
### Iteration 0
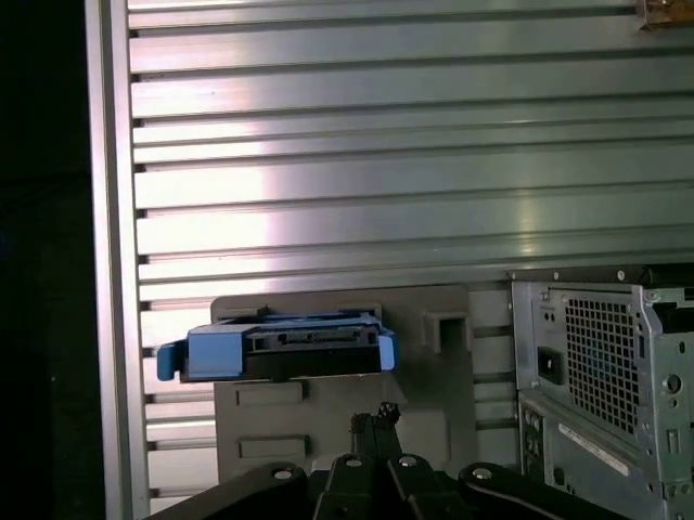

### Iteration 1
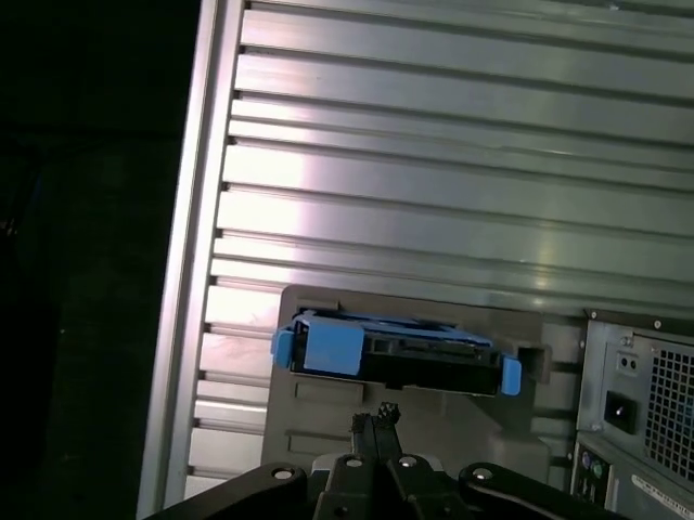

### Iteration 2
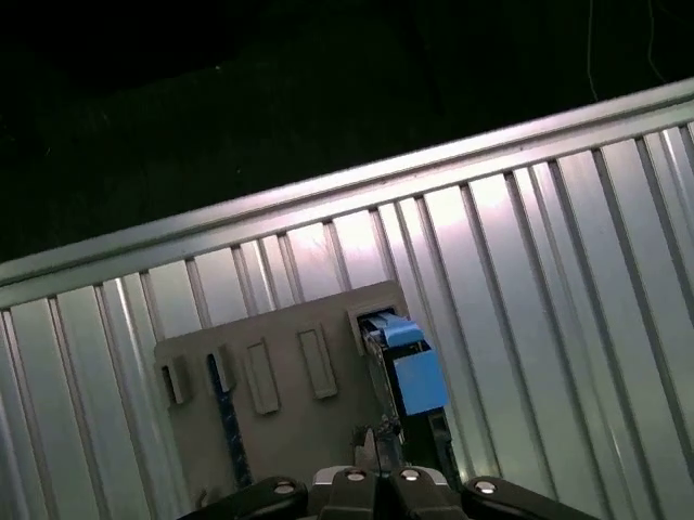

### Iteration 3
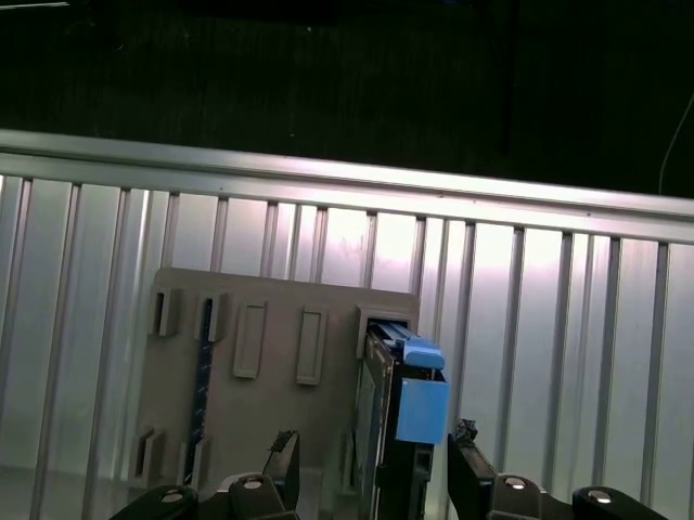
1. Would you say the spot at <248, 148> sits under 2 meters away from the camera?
Yes.
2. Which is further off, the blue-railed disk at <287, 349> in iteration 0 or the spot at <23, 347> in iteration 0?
Of the blue-railed disk at <287, 349> in iteration 0 and the spot at <23, 347> in iteration 0, the more remote from the camera is the spot at <23, 347> in iteration 0.
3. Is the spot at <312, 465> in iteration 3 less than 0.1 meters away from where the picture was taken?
No.
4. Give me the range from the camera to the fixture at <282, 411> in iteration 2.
The picture puts the fixture at <282, 411> in iteration 2 at a depth of 0.34 meters.
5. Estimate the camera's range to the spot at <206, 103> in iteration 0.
The spot at <206, 103> in iteration 0 sits 0.37 meters from the camera.
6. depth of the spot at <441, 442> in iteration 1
The spot at <441, 442> in iteration 1 appears at a camera distance of 0.35 meters.
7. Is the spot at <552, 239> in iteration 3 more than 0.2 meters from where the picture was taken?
Yes.
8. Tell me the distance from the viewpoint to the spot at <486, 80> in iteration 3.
The depth of the spot at <486, 80> in iteration 3 is 1.15 meters.
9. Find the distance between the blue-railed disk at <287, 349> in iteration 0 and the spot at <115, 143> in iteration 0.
The distance from the blue-railed disk at <287, 349> in iteration 0 to the spot at <115, 143> in iteration 0 is 0.28 meters.
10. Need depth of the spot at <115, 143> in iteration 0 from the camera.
The spot at <115, 143> in iteration 0 appears at a camera distance of 0.37 meters.
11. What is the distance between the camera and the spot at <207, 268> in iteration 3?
The camera is separated from the spot at <207, 268> in iteration 3 by 0.34 meters.
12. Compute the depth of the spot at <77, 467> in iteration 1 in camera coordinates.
The z-distance from the camera to the spot at <77, 467> in iteration 1 is 1.13 meters.
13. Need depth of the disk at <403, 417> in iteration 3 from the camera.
Along the camera's viewing axis, the disk at <403, 417> in iteration 3 is 0.18 meters out.
